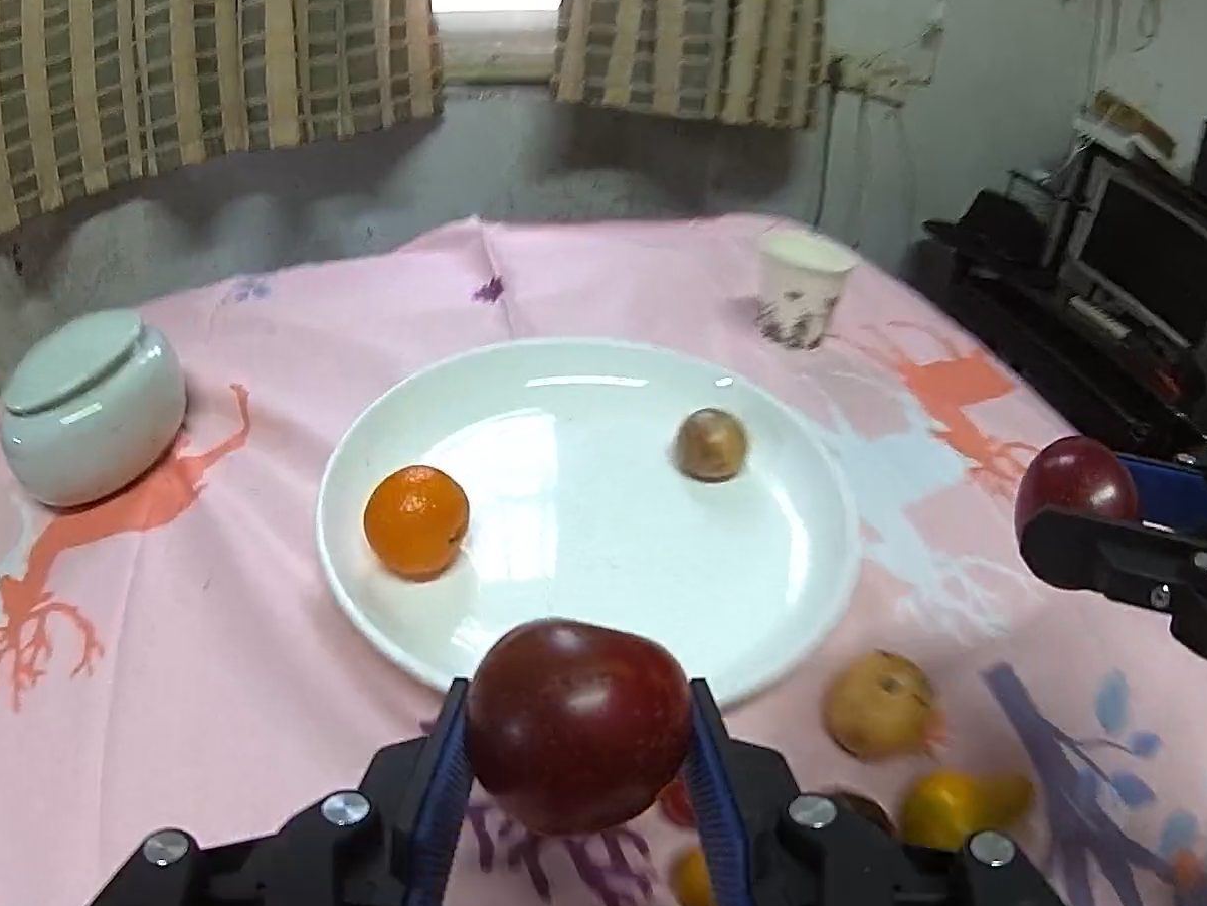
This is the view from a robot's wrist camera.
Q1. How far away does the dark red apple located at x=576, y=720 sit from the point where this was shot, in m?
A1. 0.091 m.

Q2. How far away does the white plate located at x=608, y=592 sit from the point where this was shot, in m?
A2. 0.274 m.

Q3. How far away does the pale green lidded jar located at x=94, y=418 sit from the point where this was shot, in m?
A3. 0.268 m.

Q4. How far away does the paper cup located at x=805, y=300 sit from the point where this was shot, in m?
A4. 0.393 m.

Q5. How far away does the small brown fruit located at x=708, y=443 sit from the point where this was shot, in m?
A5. 0.311 m.

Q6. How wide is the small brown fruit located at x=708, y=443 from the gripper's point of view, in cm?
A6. 4.0 cm.

